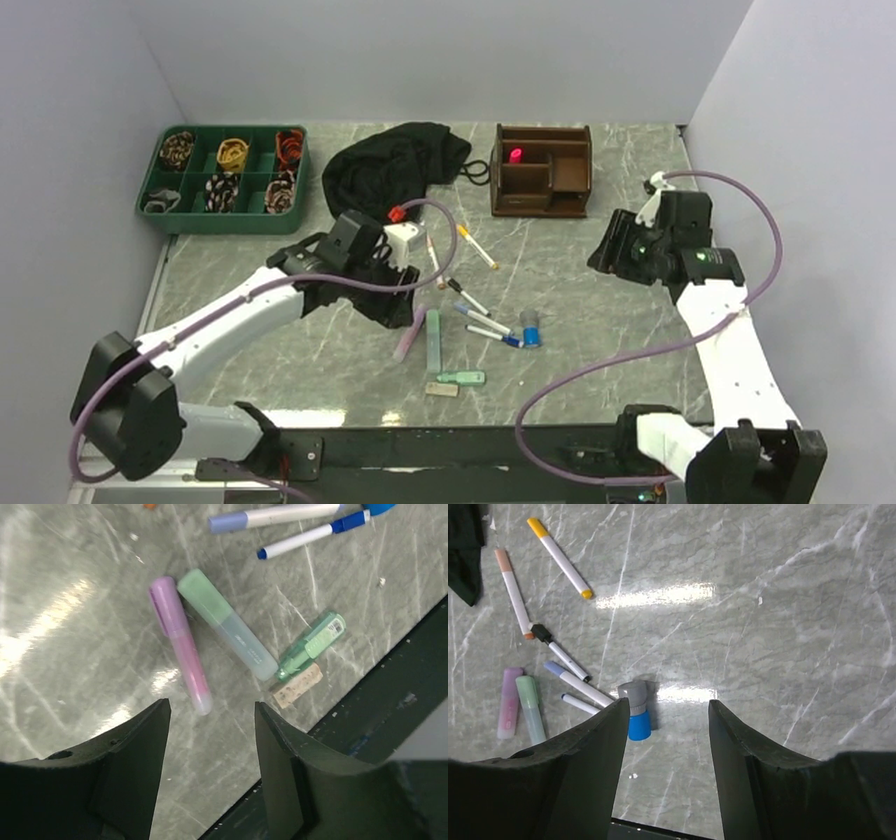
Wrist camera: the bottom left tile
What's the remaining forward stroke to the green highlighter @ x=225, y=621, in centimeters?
I'd say 9.7 centimeters.

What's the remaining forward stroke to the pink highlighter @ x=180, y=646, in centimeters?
I'd say 7.4 centimeters.

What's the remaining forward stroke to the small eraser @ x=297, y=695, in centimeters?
I'd say 7.8 centimeters.

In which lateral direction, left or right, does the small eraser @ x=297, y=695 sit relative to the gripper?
Right.

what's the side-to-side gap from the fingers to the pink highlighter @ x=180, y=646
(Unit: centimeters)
I'd say 2.9 centimeters to the left.

